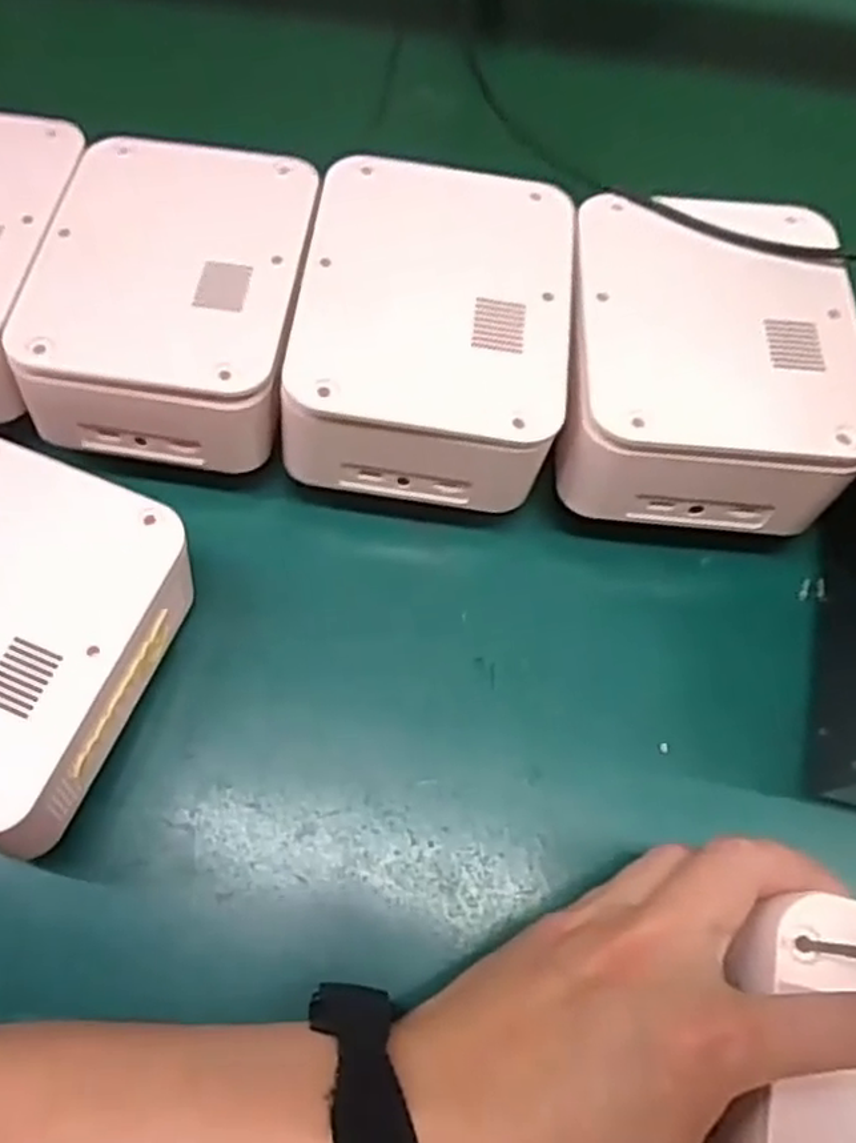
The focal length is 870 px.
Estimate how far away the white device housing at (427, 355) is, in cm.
33.3
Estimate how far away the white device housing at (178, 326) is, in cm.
33.9
